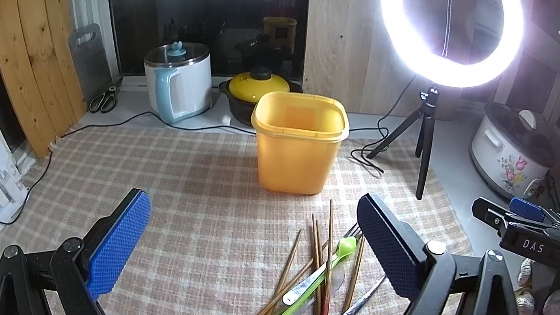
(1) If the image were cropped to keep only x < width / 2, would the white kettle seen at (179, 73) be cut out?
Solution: no
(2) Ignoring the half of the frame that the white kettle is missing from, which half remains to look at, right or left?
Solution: left
